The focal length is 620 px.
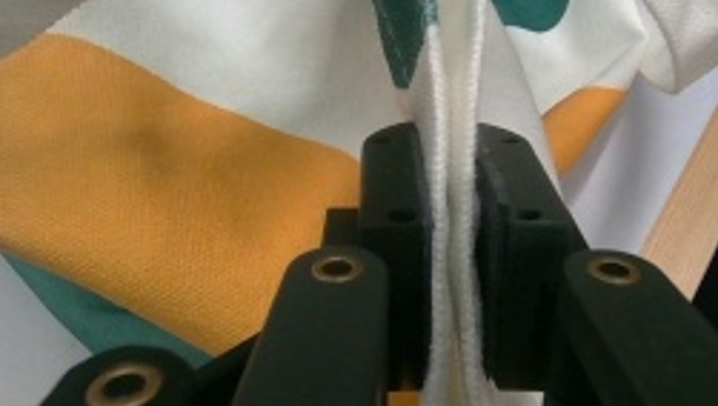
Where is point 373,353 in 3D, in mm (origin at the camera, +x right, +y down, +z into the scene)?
(2, 15, 64)

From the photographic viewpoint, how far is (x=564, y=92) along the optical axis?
0.704 ft

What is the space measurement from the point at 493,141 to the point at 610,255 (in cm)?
3.8

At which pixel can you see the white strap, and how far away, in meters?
(450, 135), 0.102 meters

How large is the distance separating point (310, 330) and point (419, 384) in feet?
0.097

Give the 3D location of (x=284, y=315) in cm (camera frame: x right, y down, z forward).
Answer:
(-0.8, 1.3, 7.0)

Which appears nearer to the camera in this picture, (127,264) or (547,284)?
(547,284)

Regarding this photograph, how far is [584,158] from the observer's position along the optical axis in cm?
23.4

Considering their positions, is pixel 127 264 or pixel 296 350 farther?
pixel 127 264

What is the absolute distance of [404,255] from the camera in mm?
86

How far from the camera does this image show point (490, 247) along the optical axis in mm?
89

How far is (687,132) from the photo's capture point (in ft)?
0.803

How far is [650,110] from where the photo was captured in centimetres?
24.6

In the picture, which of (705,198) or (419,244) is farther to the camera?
(705,198)

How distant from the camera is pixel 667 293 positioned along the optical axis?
71 mm

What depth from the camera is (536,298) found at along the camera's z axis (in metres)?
0.084

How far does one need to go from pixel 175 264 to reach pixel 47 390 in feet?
0.201

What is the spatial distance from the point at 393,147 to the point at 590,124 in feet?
0.421
